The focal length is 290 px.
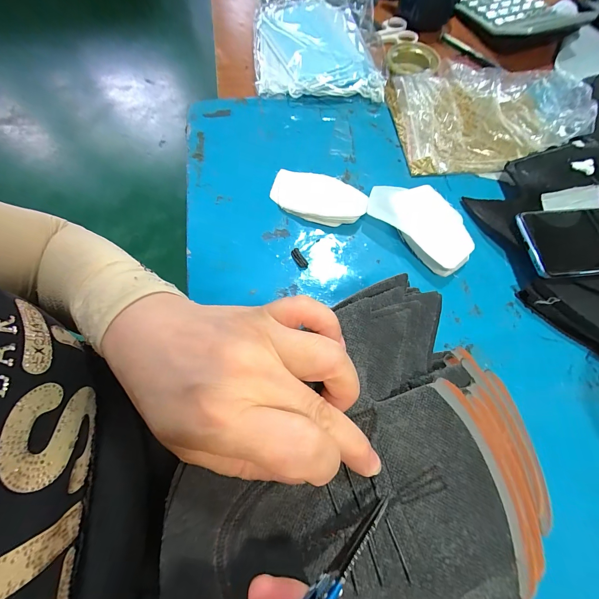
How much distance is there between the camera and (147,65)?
164.8 centimetres

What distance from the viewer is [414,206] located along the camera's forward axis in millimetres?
296

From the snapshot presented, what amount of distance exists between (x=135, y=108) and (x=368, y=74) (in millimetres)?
1649

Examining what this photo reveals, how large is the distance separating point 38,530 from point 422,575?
18.3 cm

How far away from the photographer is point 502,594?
0.137m

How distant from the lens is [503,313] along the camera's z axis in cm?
27.9

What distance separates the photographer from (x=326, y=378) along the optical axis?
0.444ft

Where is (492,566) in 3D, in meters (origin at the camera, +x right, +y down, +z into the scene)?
(0.092, 0.128, 0.139)

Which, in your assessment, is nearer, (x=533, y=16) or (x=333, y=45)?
(x=333, y=45)

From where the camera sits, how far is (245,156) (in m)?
0.338

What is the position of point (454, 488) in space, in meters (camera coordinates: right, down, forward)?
(0.080, 0.097, 0.149)

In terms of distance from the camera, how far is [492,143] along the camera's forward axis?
35.4 cm

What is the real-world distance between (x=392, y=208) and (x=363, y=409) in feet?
0.709

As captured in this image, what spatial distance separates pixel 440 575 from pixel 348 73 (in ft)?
1.586

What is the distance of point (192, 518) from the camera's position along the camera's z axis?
0.149 m

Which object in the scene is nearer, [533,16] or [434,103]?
[434,103]

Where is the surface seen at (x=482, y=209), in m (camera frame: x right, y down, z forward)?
(0.200, -0.098, 0.318)

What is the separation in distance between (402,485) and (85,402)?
19.5cm

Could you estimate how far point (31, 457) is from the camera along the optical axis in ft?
0.486

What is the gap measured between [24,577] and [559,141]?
0.553 m

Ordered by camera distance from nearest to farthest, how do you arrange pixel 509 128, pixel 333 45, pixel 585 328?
pixel 585 328, pixel 509 128, pixel 333 45

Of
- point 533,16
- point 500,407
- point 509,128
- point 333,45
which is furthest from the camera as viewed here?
point 533,16

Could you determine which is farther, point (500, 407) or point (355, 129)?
point (355, 129)
